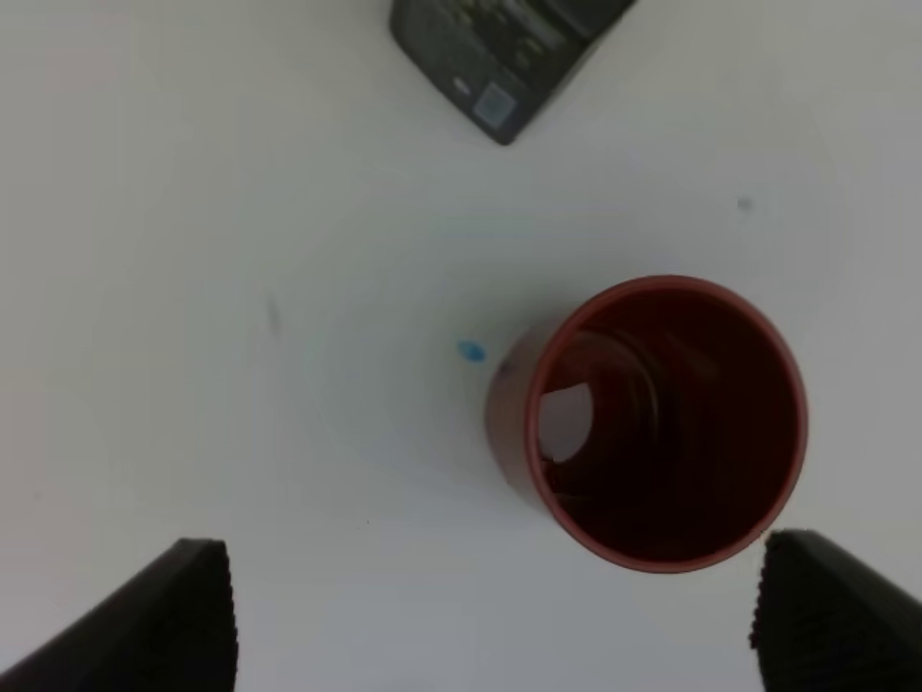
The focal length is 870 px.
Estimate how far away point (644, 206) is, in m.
0.323
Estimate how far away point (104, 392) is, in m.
0.288
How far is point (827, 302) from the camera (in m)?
0.336
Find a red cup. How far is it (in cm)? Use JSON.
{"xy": [683, 469], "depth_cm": 28.8}
